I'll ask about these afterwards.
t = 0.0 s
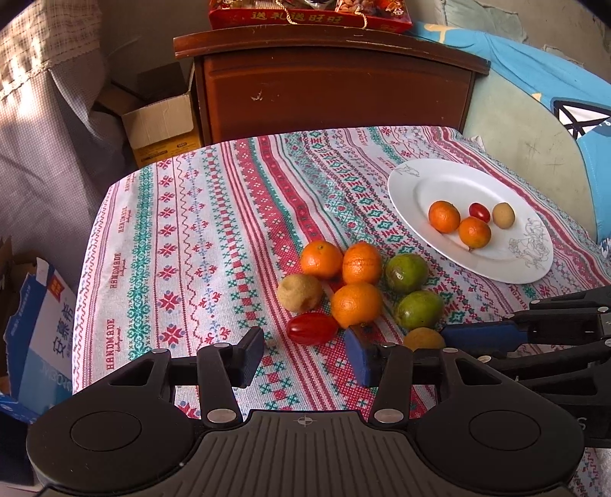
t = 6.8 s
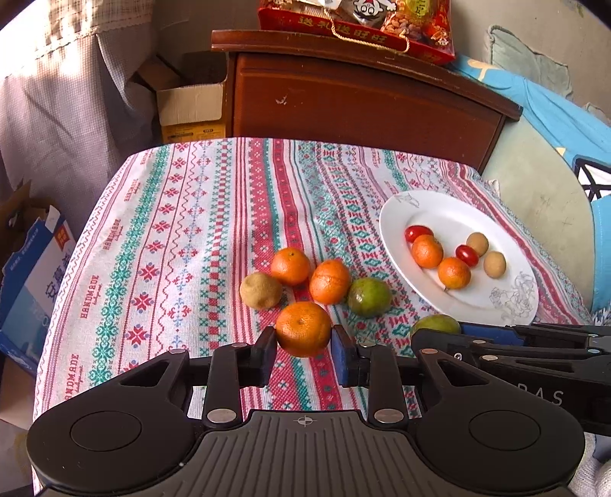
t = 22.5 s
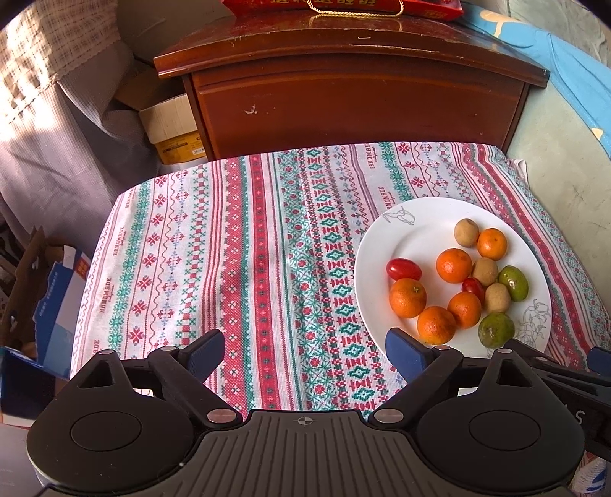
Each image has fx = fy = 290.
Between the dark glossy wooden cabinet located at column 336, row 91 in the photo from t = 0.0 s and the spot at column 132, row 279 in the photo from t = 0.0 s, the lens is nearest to the spot at column 132, row 279 in the photo from t = 0.0 s.
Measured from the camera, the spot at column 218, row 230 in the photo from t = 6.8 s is 10 in away.
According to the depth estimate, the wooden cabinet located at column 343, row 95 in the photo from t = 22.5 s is 11 in from the camera.
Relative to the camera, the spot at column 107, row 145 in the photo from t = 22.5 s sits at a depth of 14 in.
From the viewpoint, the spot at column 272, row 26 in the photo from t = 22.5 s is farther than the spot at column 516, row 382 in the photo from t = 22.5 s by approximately 6 in.
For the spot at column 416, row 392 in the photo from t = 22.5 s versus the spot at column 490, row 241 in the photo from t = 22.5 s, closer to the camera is the spot at column 416, row 392 in the photo from t = 22.5 s.
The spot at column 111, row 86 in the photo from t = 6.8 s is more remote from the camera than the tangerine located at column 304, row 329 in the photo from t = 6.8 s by 6 in.
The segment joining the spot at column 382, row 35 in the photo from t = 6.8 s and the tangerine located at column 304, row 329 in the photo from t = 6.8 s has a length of 22 in.
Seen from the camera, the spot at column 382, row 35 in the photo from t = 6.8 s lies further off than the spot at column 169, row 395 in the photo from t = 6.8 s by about 13 in.
